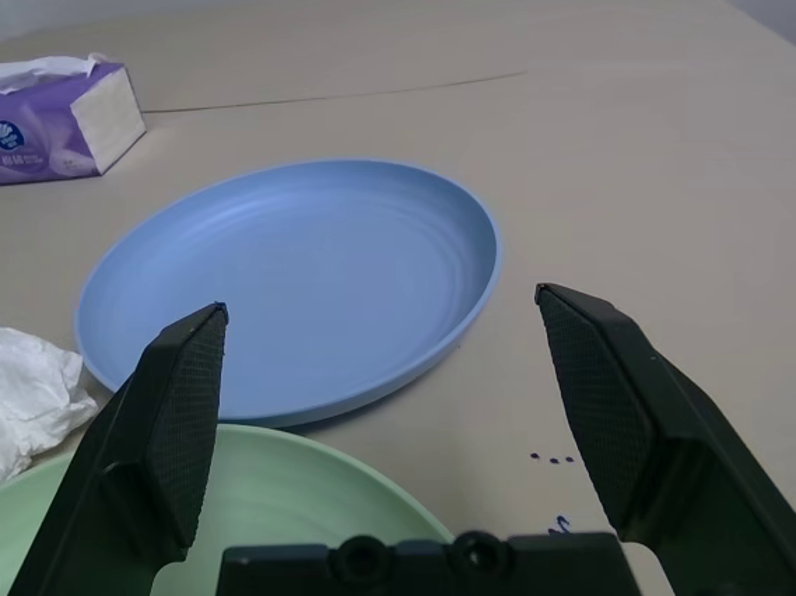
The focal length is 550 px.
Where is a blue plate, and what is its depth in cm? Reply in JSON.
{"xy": [350, 269], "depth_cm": 27.1}
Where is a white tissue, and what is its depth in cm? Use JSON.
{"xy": [4, 77], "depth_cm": 43.3}
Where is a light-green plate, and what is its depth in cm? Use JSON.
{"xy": [281, 488], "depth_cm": 17.7}
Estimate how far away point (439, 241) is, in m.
0.272
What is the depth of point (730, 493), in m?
0.070
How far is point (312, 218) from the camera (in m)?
0.311
